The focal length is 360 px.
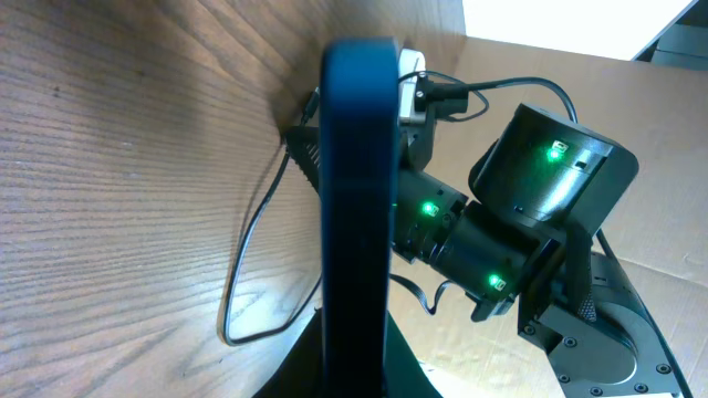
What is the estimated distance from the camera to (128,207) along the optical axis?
0.192 metres

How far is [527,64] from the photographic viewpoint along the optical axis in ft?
2.757

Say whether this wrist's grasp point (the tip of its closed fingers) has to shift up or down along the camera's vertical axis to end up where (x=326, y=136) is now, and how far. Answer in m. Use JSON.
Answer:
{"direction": "up", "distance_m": 0.042}

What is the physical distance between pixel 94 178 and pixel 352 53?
0.173 metres

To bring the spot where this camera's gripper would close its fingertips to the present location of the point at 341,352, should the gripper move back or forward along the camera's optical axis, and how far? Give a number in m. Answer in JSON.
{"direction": "back", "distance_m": 0.035}

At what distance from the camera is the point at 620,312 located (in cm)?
18.8

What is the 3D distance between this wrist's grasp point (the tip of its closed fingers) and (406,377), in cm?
3.7

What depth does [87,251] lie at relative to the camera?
0.587ft

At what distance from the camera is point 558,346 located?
0.195m

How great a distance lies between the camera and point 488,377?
88.2cm

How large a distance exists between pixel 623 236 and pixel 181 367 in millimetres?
872

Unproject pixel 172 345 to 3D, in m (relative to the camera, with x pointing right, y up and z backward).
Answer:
(-0.135, -0.107, -0.261)

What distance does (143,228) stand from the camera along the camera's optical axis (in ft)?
0.673

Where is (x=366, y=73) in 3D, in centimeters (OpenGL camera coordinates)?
(0.1, 1.7, -4.9)

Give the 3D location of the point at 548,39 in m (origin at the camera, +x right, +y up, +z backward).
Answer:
(0.426, 0.357, -0.793)

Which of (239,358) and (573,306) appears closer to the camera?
(573,306)

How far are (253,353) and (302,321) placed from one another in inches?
4.54

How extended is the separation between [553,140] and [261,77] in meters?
0.193

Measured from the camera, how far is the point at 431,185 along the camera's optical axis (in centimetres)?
24.0

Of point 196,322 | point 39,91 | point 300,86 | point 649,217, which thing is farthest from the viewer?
point 649,217

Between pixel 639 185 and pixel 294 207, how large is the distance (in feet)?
2.546

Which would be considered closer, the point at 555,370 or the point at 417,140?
the point at 555,370

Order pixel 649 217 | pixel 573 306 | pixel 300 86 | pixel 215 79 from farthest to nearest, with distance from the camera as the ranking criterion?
1. pixel 649 217
2. pixel 300 86
3. pixel 215 79
4. pixel 573 306

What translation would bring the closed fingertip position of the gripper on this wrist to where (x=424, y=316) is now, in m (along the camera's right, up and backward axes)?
(0.177, -0.273, -0.843)

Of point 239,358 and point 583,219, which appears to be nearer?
point 583,219

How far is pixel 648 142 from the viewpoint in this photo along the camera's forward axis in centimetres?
75.2

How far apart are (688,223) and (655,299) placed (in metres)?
0.170
